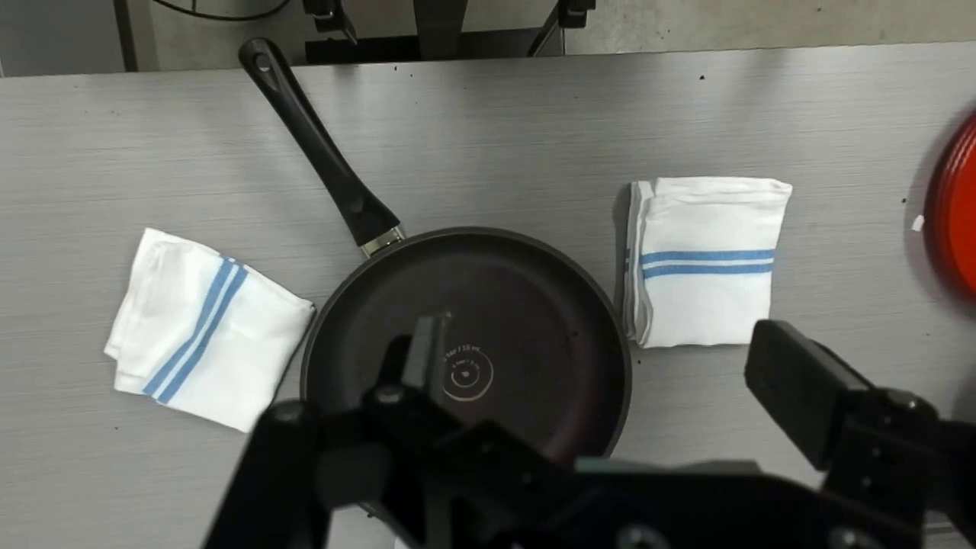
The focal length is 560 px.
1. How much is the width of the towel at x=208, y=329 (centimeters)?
~16.6 centimeters
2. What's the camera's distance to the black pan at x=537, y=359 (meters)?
~0.572 meters
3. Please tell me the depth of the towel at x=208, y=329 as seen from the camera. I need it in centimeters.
~52.5 centimeters
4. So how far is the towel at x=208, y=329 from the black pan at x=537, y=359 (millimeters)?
~318 millimeters
